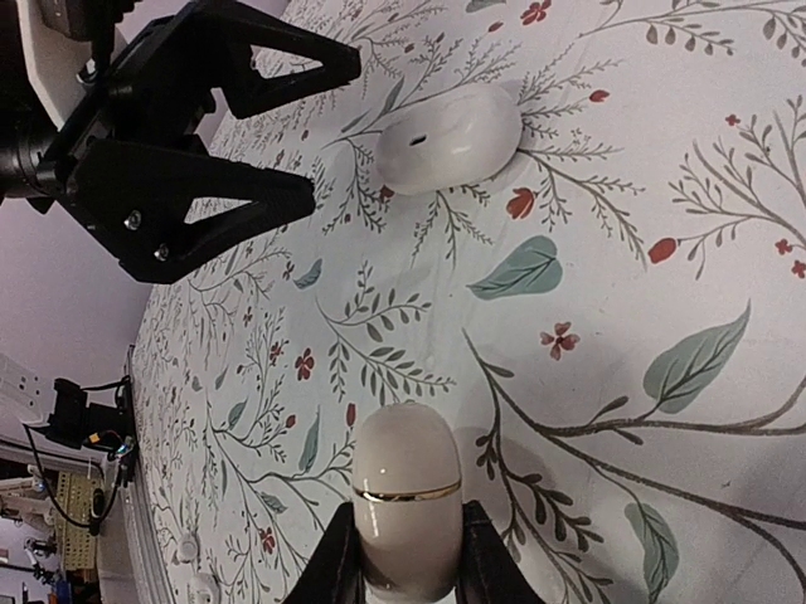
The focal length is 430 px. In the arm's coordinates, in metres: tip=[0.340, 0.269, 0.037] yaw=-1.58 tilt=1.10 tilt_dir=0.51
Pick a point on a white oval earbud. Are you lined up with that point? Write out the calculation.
White oval earbud: at (407, 472)
Going straight down, the gripper lands at: (410, 519)
Gap right in the picture ≈ 0.020 m
Gap up in the picture ≈ 0.011 m
Picture right, in the arm's axes = (cos(yaw), sin(yaw)) = (cos(-1.58), sin(-1.58)) = (-0.009, -1.000)
Picture up, in the arm's axes = (-sin(yaw), cos(yaw)) = (1.000, -0.009)
Move = gap right × picture right + gap up × picture up = 0.020 × (-0.009, -1.000) + 0.011 × (1.000, -0.009) = (0.011, -0.020) m
Goal = tip + move = (0.340, 0.269) + (0.011, -0.020) = (0.351, 0.249) m
Distance to move = √(0.011² + (-0.020)²) = 0.023 m
Lined up (within 0.02 m)? 0.023 ≥ 0.02, so no
